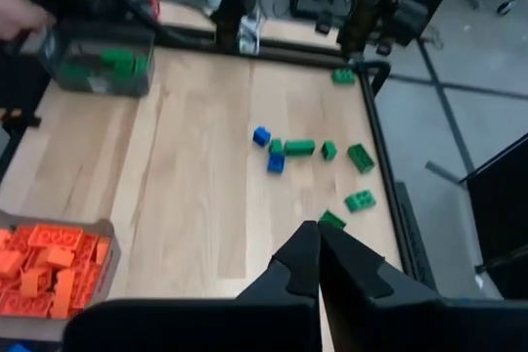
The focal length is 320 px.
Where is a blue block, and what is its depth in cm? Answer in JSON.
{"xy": [262, 136], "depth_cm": 66.8}
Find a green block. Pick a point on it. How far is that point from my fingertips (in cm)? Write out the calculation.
Where the fingertips would meet: pixel (320, 233), depth ≈ 10.9 cm
Green block: pixel (358, 154), depth ≈ 70.9 cm
Forward = object depth - fingertip depth = 70.9 - 10.9 = 60.0 cm
Right of the fingertips ≈ 14.3 cm
Down from the fingertips ≈ -7.2 cm
Distance = √(forward² + right² + down²) = √(60.0² + 14.3² + (-7.2)²) = 62.1 cm
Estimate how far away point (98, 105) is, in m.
0.656
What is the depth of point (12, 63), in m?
0.659
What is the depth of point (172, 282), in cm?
51.4
